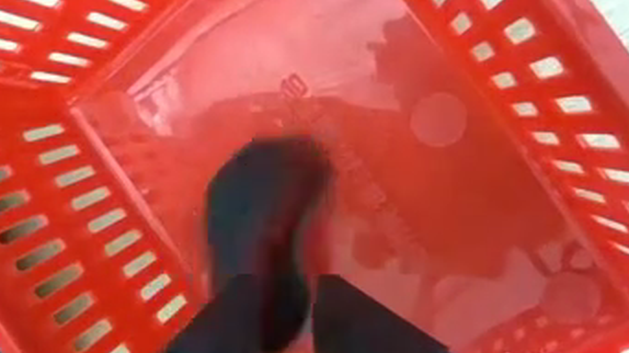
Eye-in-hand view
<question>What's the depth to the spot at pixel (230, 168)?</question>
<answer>5.8 in</answer>
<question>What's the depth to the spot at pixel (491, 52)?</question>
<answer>4.6 in</answer>
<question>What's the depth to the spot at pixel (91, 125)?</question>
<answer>6.2 in</answer>
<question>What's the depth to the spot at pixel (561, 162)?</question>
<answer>5.0 in</answer>
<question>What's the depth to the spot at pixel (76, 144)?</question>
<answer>6.0 in</answer>
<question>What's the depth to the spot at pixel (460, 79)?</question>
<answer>5.5 in</answer>
